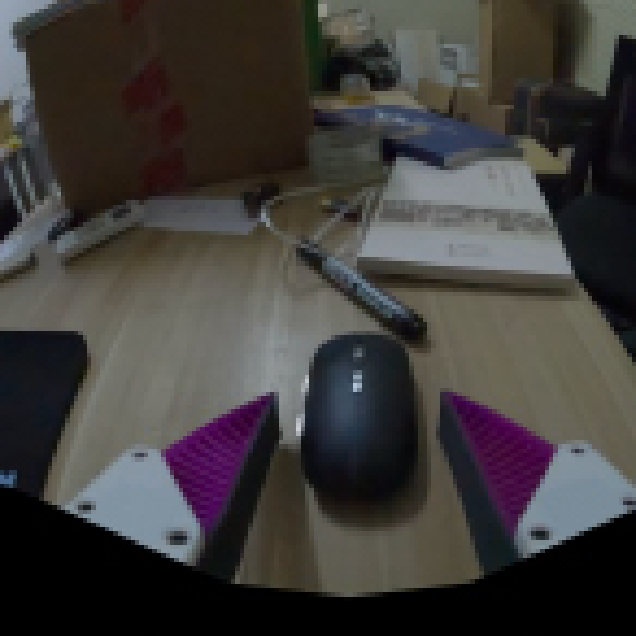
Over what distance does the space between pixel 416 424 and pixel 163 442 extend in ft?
0.48

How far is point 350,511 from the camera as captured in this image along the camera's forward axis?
171 millimetres

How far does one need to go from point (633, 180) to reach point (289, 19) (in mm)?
1059

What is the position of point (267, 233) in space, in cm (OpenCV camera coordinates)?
(-5.1, -8.4, 37.5)

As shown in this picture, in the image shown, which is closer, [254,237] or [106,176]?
[254,237]

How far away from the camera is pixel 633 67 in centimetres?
62.6

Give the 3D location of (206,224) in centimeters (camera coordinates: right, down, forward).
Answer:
(-12.5, -10.1, 40.4)

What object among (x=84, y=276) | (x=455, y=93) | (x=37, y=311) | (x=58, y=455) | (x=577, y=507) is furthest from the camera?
(x=455, y=93)

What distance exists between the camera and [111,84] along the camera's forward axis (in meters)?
0.37

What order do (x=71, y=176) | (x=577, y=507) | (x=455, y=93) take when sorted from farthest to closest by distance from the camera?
(x=455, y=93) → (x=71, y=176) → (x=577, y=507)

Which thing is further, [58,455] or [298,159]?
[298,159]

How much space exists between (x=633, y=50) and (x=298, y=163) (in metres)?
1.12

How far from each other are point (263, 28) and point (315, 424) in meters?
0.43

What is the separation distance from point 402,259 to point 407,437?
0.16m

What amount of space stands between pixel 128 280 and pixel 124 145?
9.01 inches

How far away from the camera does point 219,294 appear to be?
1.019ft

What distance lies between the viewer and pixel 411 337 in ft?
0.80

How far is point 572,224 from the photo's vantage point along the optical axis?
79.6 cm

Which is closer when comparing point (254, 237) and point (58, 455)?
point (58, 455)

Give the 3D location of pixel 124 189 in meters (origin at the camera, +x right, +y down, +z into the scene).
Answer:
(-0.285, -0.172, 0.478)

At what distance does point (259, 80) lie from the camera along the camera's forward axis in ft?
1.32

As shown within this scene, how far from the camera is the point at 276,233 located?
37.2 centimetres

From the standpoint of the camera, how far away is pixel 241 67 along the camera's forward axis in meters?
0.39
